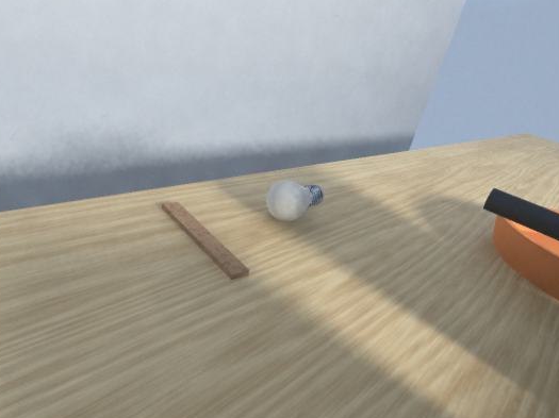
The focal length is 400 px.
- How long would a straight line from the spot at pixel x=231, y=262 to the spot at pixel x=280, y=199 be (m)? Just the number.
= 0.059
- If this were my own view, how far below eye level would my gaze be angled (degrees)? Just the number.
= 24
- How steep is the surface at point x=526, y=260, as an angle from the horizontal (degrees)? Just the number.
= 77
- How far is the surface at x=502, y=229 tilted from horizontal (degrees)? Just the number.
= 83
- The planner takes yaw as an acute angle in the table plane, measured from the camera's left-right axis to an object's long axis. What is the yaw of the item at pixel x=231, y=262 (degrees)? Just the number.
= 49
